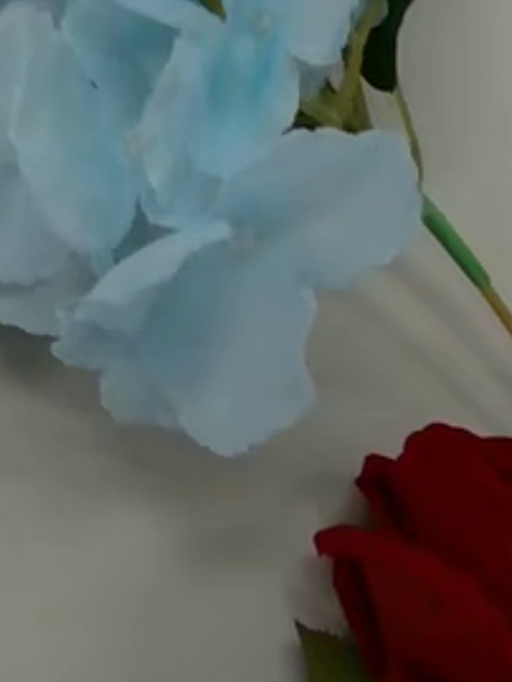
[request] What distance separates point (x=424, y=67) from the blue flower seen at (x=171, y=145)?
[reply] Around 14.3 centimetres
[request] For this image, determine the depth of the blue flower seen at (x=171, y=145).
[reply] Around 16.0 centimetres
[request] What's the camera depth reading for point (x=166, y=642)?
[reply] Around 22.2 centimetres
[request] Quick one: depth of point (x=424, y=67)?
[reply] Around 28.2 centimetres
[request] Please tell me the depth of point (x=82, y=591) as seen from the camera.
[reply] Around 21.6 centimetres
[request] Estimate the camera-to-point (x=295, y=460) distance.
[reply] Around 24.3 centimetres
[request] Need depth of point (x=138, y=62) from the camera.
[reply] Around 17.3 centimetres
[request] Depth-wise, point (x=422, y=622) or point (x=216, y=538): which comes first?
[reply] Point (x=422, y=622)
